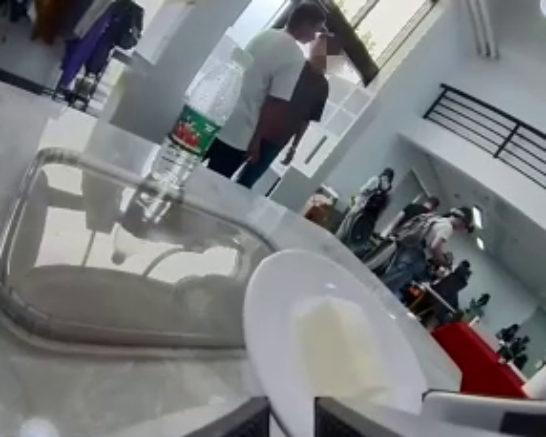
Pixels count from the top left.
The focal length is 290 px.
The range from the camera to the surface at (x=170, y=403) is 15 cm.
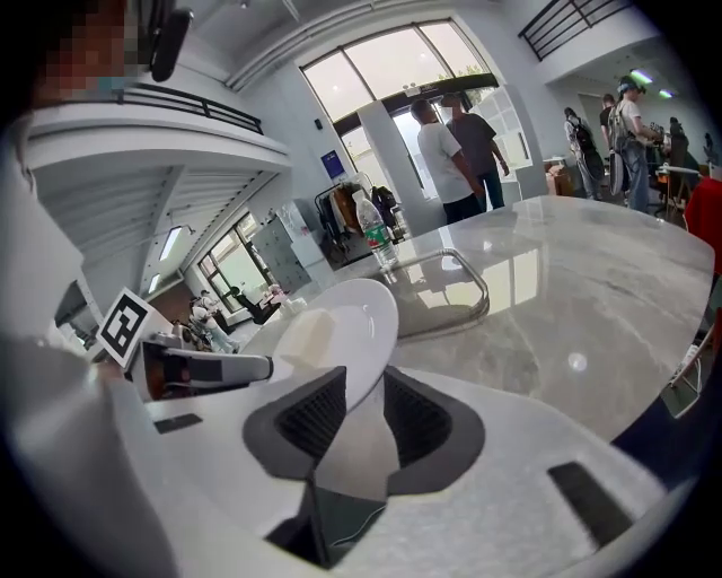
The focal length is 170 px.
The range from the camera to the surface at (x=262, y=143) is 206 cm.
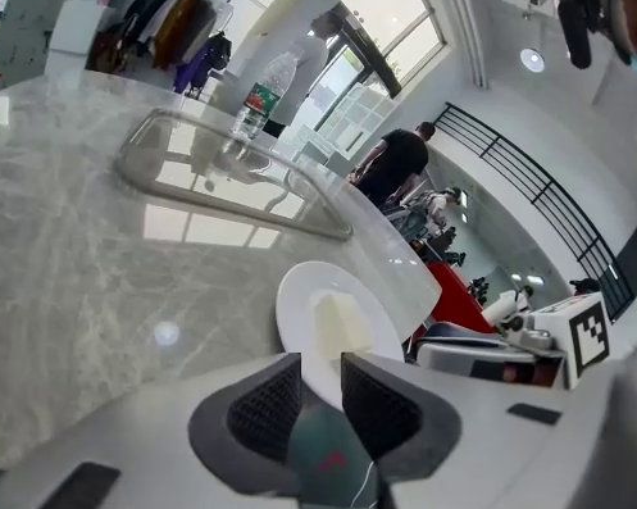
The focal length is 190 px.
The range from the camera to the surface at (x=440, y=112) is 381 cm.
